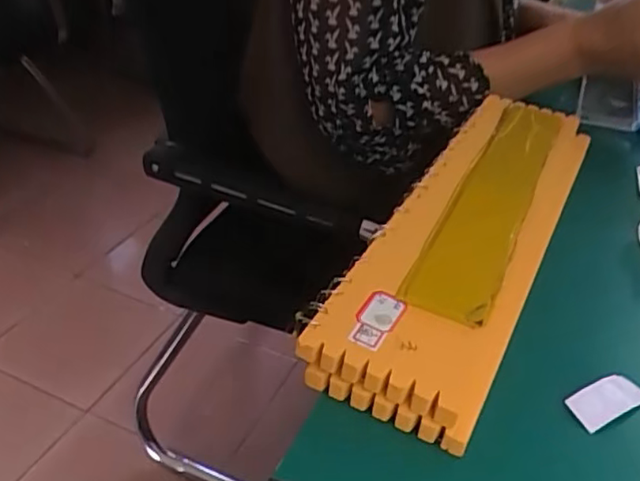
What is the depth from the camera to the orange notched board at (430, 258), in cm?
39.6
